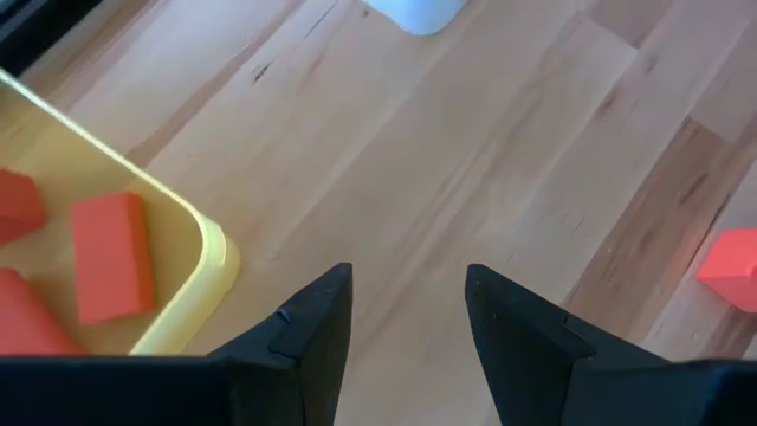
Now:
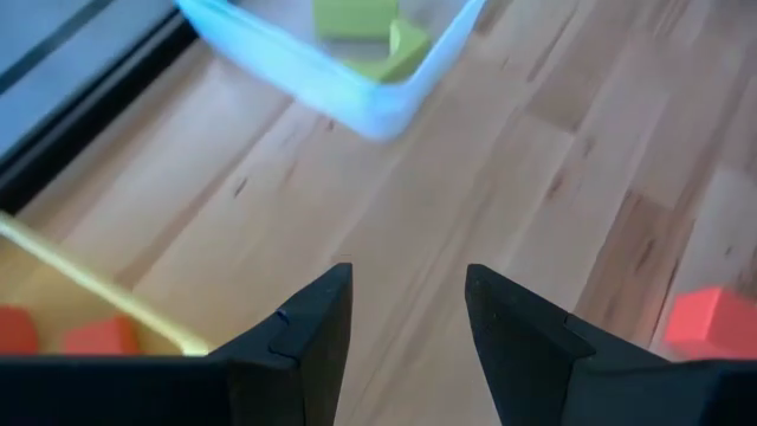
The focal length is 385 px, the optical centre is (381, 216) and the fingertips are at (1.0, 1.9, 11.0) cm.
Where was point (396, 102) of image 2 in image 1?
out of view
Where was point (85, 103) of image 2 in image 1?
out of view
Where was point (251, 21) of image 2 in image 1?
out of view
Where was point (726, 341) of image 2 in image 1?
out of view
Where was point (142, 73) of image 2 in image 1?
out of view
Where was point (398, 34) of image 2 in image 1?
out of view
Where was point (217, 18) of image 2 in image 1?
out of view
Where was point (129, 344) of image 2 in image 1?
[141, 222]
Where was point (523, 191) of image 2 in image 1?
[570, 107]
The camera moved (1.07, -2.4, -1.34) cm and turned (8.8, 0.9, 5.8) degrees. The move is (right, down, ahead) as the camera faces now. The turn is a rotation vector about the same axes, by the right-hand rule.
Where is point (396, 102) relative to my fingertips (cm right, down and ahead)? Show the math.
Same point in image 1: out of view, so can't triangulate
Depth ≈ 20.7 cm
Right of the camera = (x - centre x) * depth / focal length = (396 - 381) * 20.7 / 385 = 0.8 cm
Down from the camera = (y - centre y) * depth / focal length = (102 - 216) * 20.7 / 385 = -6.1 cm
Offset = (right, down, depth) - fingertips = (0.8, -6.1, 20.7) - (1.0, 1.9, 11.0) = (-0.2, -8.0, 9.7) cm
Would closing now pinch that exact spot? no
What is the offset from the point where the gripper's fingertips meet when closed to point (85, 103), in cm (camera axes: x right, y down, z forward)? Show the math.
Same point in image 1: out of view, so can't triangulate
Depth ≈ 25.0 cm
Right of the camera ≈ -19.5 cm
Down from the camera ≈ -7.5 cm
Offset = (right, down, depth) - fingertips = (-19.5, -7.5, 25.0) - (1.0, 1.9, 11.0) = (-20.5, -9.4, 14.0) cm
Would closing now pinch that exact spot? no
